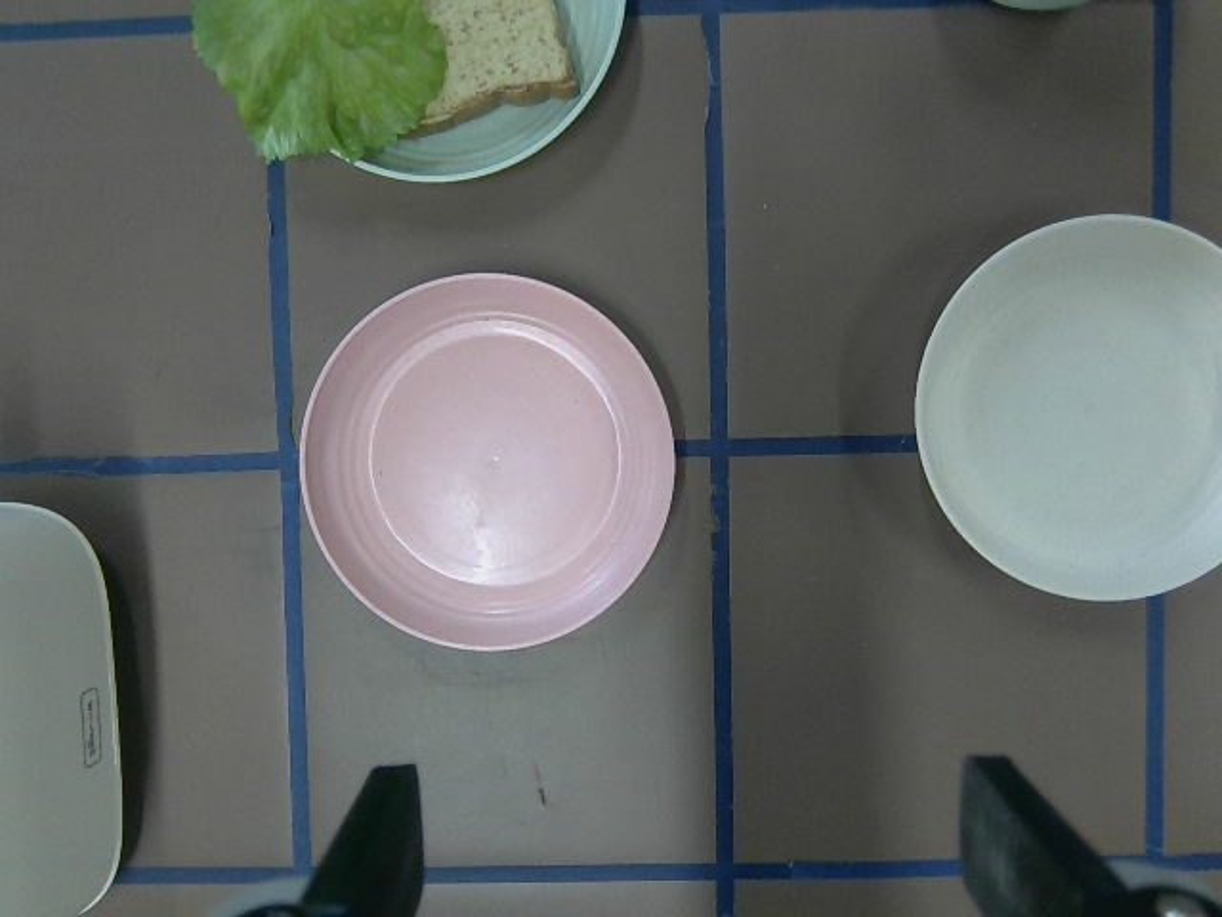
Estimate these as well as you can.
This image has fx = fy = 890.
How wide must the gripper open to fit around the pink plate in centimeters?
20.3 centimetres.
